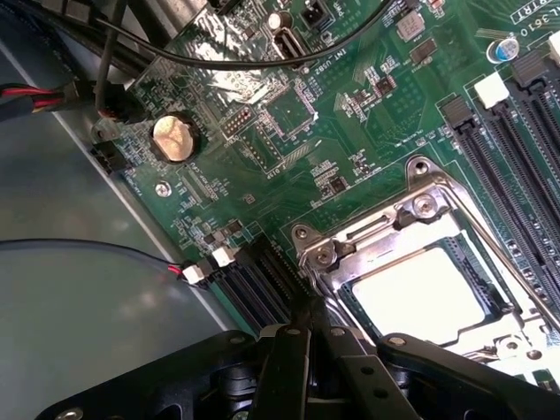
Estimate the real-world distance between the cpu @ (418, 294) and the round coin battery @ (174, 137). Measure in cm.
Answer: 12.3 centimetres
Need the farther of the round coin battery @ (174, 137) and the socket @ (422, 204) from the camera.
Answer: The round coin battery
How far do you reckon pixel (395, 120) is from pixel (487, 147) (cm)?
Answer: 3.3 centimetres
